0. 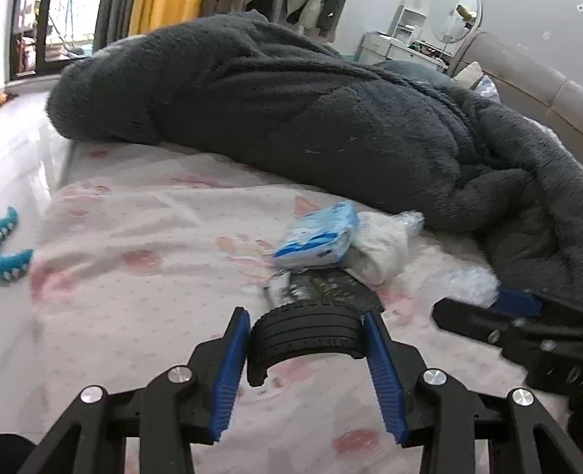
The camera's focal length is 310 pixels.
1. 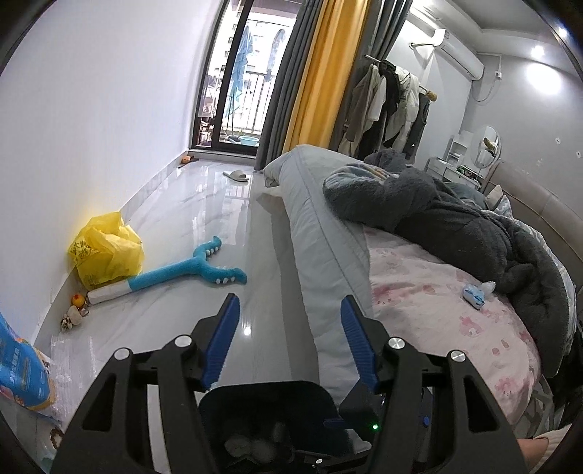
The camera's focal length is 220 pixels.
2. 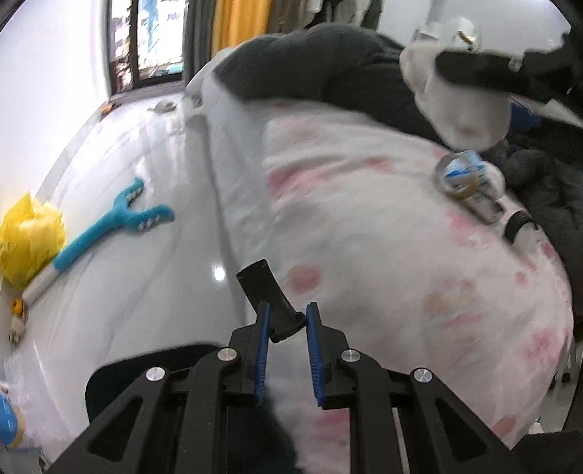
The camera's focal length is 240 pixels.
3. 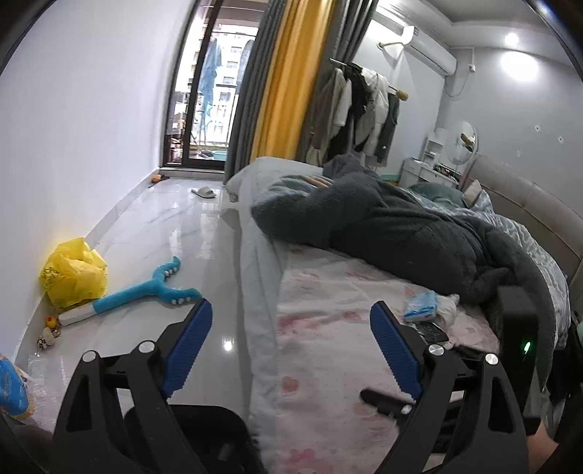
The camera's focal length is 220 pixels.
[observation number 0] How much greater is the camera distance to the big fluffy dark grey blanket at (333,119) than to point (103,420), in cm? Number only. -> 27.0
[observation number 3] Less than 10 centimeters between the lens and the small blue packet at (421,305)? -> no
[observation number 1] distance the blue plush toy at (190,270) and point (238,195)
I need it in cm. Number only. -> 79.5
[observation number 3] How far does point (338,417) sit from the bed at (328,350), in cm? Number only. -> 9.2
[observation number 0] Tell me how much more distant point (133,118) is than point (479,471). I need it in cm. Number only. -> 16.2
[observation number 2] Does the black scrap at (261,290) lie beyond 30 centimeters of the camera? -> no
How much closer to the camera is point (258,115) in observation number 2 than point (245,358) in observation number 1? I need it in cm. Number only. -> 29.8
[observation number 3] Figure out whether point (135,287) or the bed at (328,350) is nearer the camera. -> bed at (328,350)
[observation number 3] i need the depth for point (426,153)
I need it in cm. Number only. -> 219.6
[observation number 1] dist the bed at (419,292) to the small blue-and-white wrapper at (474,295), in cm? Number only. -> 15.4
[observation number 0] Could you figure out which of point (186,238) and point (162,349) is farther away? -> point (186,238)
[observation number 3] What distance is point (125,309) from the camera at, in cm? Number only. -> 65.3
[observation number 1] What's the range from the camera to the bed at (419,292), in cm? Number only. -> 32.4
